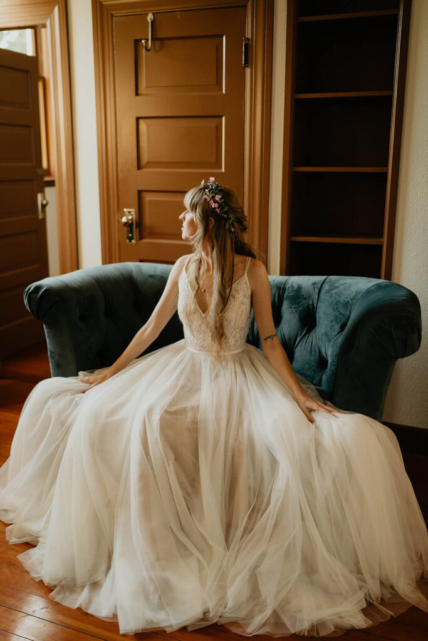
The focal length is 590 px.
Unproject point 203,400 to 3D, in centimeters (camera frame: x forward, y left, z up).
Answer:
(195, 3, -27)

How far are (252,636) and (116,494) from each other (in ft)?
1.90

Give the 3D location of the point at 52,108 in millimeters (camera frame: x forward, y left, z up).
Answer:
(3391, 935, 1227)

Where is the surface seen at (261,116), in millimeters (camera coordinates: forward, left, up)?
(2959, -240, 1033)

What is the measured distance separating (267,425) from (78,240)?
211cm

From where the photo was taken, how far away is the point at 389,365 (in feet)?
6.61

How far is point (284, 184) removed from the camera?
2.92 metres

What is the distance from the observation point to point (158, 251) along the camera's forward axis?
11.1 ft

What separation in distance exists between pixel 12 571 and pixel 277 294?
4.89 feet

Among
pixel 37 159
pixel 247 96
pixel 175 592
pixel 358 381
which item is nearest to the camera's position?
pixel 175 592

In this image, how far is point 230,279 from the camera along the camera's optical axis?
212 cm

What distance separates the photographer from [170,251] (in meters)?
3.34

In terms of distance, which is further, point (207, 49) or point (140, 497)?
point (207, 49)

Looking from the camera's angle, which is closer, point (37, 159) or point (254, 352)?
point (254, 352)

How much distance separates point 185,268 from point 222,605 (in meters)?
1.16

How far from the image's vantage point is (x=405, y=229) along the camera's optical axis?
2.72 m

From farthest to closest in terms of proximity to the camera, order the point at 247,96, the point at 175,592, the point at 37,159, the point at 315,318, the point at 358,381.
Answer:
the point at 37,159, the point at 247,96, the point at 315,318, the point at 358,381, the point at 175,592

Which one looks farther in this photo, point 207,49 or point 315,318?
point 207,49

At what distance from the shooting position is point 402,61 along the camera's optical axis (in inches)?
100

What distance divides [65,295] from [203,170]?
122 cm

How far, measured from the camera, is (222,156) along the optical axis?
313 cm

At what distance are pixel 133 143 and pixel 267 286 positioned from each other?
5.06ft

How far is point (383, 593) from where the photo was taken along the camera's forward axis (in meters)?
1.83
